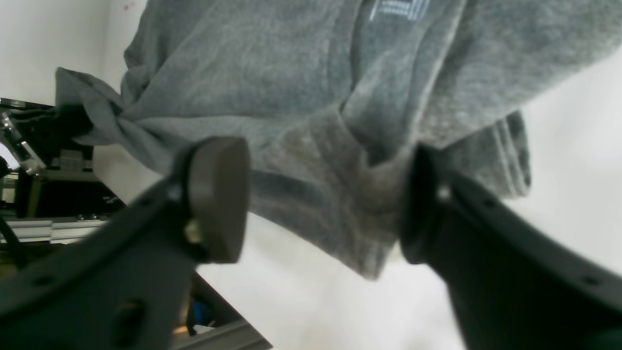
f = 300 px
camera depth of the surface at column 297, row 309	7.2 in
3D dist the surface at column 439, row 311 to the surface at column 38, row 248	39.0 in
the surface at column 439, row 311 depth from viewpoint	4.9 in
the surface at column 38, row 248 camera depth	30.1 in
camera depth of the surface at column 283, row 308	7.6 in
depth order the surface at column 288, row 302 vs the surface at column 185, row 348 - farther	the surface at column 185, row 348
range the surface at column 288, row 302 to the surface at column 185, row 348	6.2 in
